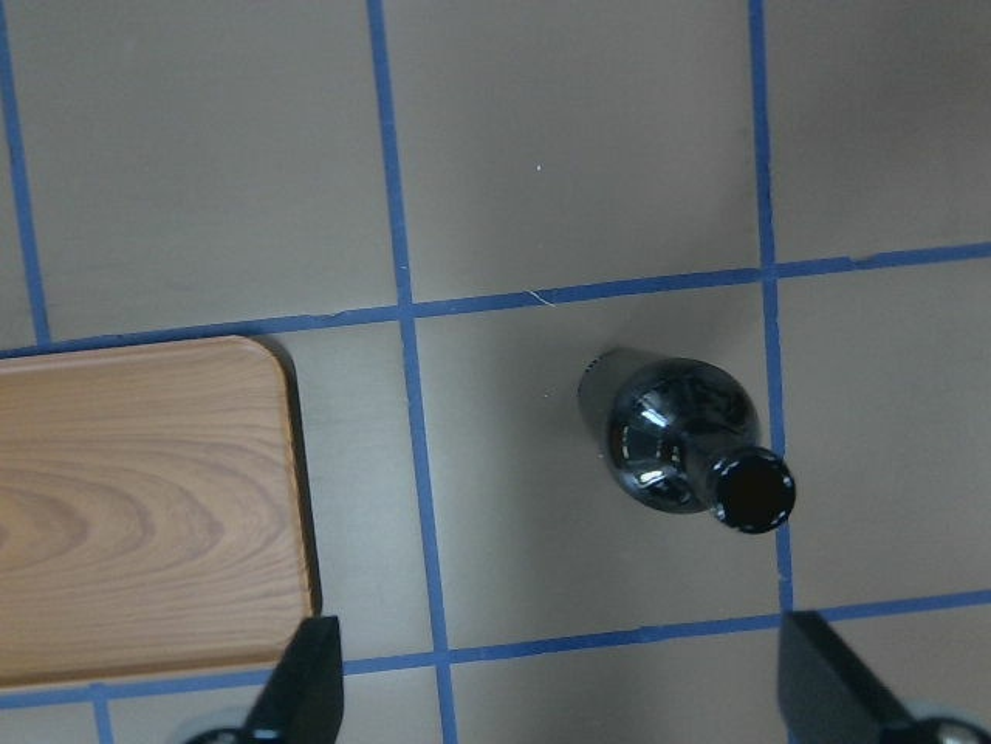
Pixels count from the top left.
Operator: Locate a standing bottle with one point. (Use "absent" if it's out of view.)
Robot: [682, 436]
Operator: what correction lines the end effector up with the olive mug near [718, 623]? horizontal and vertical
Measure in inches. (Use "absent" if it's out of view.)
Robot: absent
